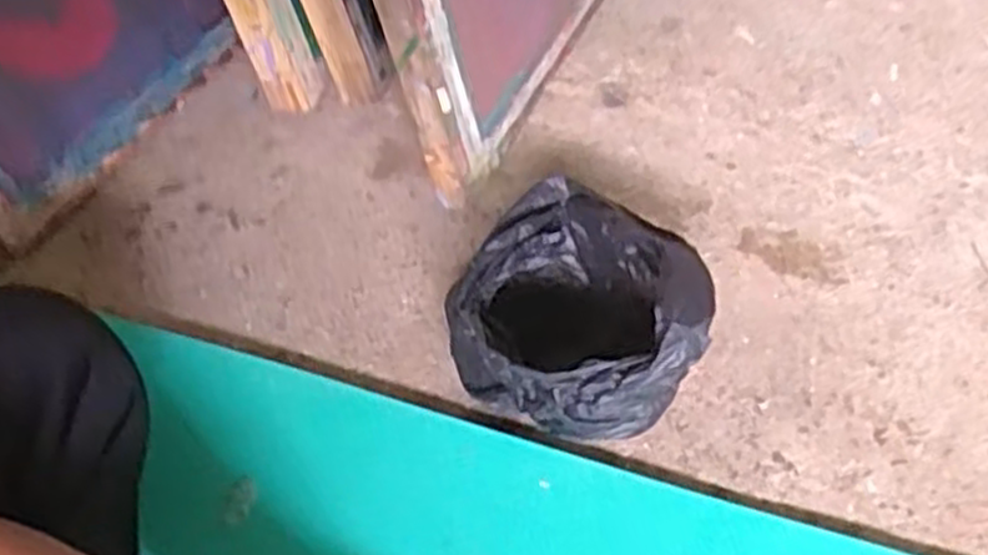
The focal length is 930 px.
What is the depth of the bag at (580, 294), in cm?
64.8
